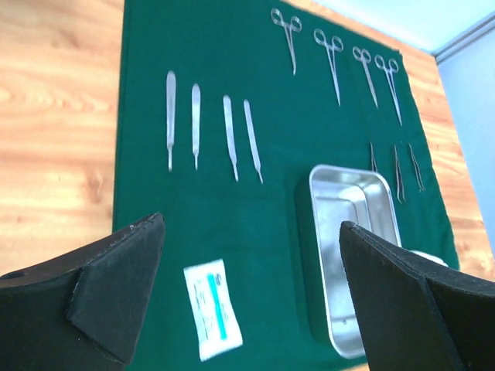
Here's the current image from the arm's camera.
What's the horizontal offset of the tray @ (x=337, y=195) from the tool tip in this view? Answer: For the tray @ (x=337, y=195): 12.9 centimetres right.
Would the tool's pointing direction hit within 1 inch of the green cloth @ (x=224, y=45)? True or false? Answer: False.
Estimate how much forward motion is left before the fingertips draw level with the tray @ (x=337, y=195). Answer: 21.7 centimetres or so.
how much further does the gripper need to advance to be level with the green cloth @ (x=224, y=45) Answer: 36.9 centimetres or so.
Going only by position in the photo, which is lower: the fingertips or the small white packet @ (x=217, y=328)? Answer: The small white packet @ (x=217, y=328) is lower in the photo.
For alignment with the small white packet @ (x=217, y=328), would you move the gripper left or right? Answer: Left, judging by the image.
